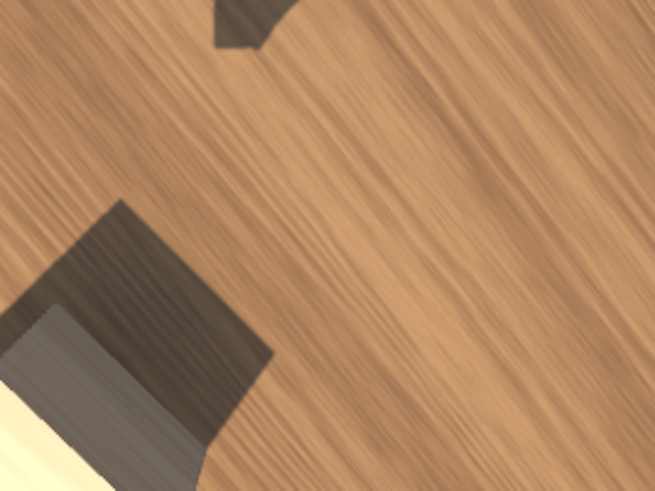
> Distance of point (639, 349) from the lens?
The camera is 18.7 centimetres from point (639, 349).
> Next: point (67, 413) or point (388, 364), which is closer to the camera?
point (67, 413)
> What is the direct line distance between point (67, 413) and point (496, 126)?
Straight line: 8.2 centimetres.
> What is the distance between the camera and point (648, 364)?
About 18.8 centimetres.
